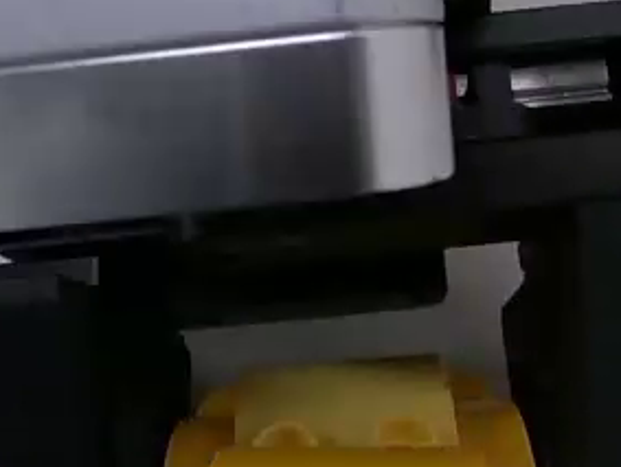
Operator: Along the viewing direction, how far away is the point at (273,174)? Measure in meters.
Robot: About 0.062 meters
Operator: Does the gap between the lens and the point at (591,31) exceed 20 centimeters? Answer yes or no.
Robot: No
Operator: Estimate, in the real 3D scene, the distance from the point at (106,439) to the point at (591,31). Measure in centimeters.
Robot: About 8.2 centimeters
